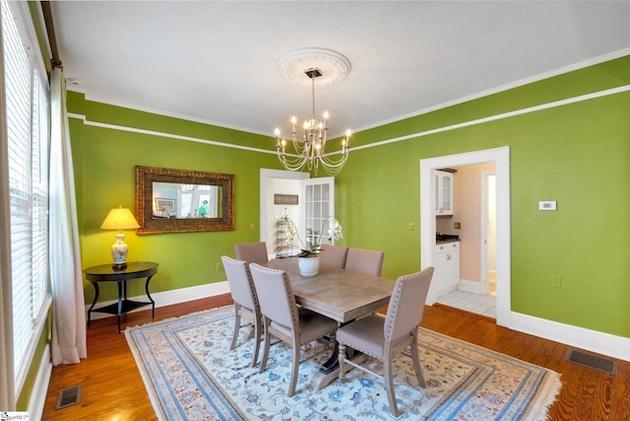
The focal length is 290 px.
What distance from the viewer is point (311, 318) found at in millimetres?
2424

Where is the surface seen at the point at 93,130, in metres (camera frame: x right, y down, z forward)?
(-2.73, -0.98, 3.52)

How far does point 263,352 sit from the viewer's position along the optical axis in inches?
99.7

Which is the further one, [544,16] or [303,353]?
[303,353]

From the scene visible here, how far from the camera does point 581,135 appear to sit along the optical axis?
9.14 ft

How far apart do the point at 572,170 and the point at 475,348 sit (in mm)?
2007

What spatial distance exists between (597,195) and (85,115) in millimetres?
5584

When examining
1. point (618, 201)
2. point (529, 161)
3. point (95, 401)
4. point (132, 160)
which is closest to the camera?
point (95, 401)

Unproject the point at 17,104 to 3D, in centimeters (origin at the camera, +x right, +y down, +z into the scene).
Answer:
(-167, -60, 161)

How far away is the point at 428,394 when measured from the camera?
2.10 metres

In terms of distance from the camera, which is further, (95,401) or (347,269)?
(347,269)

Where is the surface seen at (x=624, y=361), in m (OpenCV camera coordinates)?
(2.73, 1.33, 2.52)

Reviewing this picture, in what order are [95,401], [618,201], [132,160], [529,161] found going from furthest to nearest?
[132,160]
[529,161]
[618,201]
[95,401]

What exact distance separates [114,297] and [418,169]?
4.40m

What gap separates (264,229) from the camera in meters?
5.00

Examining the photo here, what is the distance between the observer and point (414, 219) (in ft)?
13.5

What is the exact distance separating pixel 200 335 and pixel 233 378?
0.93 m

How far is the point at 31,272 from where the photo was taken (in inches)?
73.2

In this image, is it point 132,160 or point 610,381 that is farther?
point 132,160

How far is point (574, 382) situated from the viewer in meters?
2.25

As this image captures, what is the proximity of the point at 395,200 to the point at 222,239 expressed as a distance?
276 centimetres

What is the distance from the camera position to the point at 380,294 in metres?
2.22

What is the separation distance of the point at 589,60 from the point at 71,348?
540 cm
